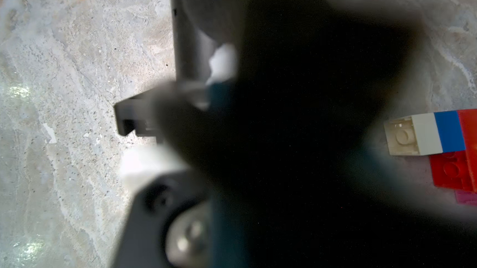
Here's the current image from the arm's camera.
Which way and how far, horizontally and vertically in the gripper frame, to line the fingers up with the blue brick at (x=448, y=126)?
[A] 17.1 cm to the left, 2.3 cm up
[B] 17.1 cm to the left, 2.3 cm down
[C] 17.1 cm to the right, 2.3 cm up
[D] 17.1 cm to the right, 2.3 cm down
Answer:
C
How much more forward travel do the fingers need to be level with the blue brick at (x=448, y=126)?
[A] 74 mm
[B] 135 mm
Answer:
A
